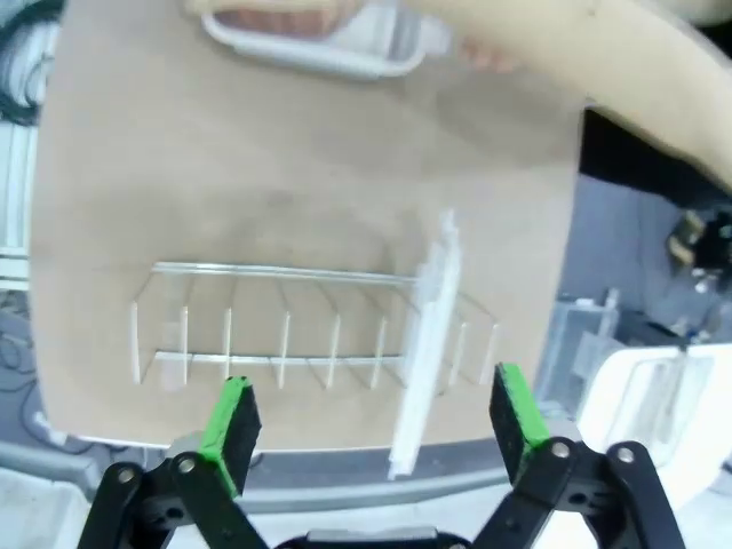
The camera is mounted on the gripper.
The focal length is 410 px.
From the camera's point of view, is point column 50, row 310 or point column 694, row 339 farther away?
point column 694, row 339
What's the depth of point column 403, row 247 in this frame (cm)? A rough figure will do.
42
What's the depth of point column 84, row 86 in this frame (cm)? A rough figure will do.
29
